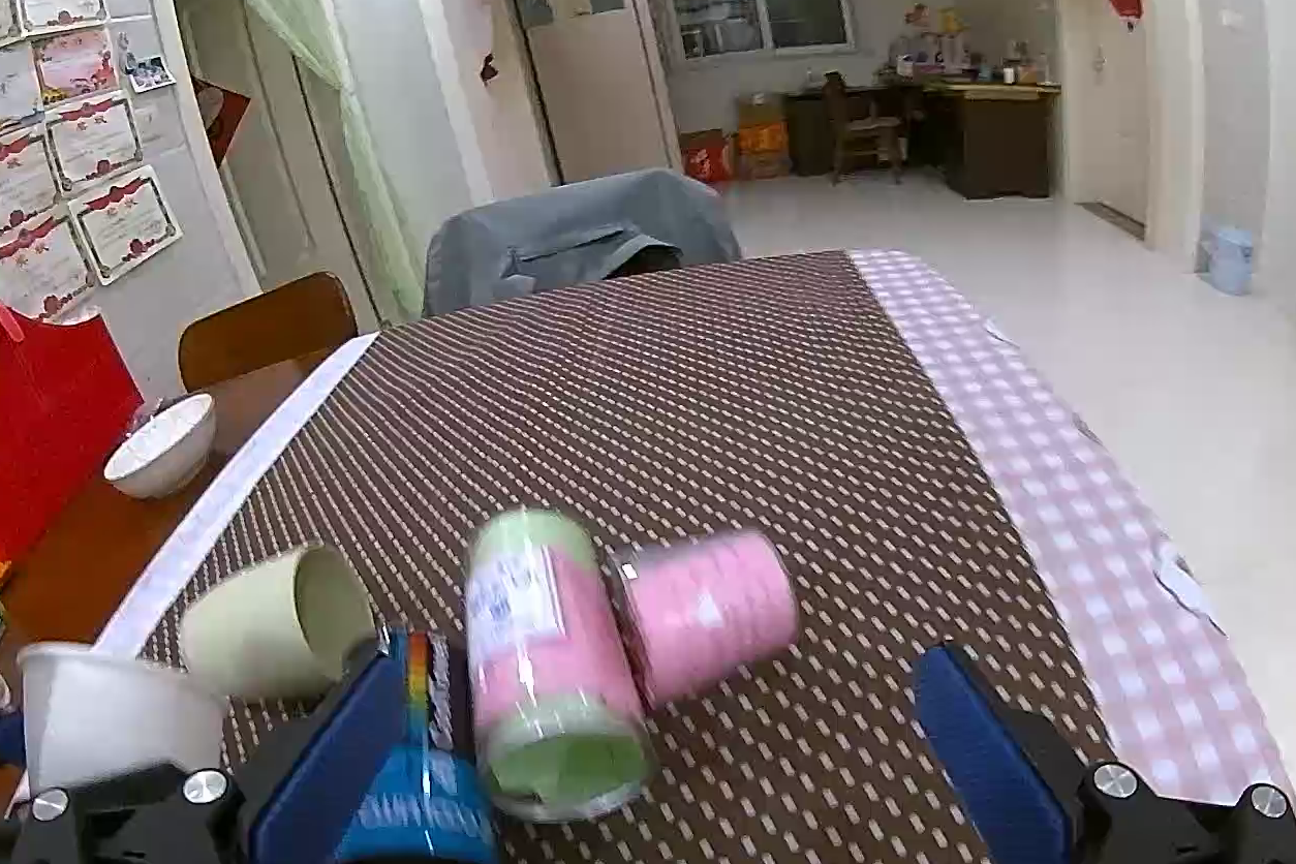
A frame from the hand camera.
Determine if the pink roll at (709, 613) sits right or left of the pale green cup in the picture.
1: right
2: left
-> 1: right
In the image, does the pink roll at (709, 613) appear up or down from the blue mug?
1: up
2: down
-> 1: up
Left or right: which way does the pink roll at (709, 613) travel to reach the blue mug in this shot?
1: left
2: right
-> 1: left
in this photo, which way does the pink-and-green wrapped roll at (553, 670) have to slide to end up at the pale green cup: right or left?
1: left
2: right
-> 1: left
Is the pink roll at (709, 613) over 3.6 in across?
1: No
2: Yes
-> 1: No
